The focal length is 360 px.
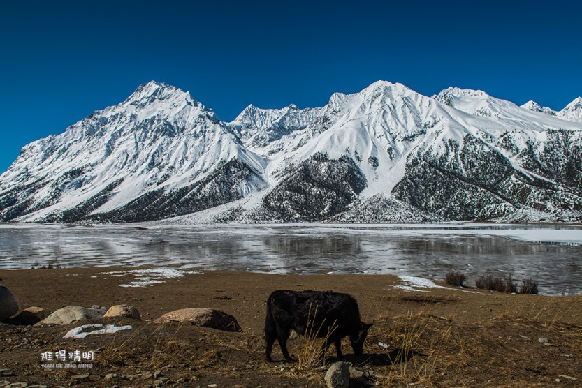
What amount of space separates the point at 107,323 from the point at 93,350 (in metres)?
1.46

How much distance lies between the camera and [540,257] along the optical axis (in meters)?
34.0

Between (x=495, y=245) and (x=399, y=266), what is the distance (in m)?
23.6

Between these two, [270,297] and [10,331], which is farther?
[10,331]

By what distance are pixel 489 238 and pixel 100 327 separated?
61.8 meters

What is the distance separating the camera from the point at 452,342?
6934 millimetres

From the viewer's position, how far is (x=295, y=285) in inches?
765

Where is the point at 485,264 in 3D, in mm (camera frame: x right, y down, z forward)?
(16172, 5905, 29625)

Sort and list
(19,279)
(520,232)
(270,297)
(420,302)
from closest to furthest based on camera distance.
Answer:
(270,297)
(420,302)
(19,279)
(520,232)

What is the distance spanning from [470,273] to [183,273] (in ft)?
65.9

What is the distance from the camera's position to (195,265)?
99.0ft

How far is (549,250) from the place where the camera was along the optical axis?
38.8 metres

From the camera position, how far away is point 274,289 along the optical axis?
1847 cm

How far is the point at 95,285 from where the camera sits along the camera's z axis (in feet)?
62.0

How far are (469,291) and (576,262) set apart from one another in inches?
737

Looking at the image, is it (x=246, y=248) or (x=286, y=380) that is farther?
(x=246, y=248)

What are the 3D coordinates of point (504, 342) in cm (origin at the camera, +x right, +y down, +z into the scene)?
(419, 293, 699)

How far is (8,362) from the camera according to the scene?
5633mm

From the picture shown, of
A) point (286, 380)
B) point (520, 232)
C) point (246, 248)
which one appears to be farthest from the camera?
point (520, 232)

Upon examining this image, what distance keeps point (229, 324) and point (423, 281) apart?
50.8ft

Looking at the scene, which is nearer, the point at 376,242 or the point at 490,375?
the point at 490,375

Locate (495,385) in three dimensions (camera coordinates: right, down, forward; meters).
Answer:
(2.98, 2.80, 5.20)

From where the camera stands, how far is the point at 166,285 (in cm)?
1953
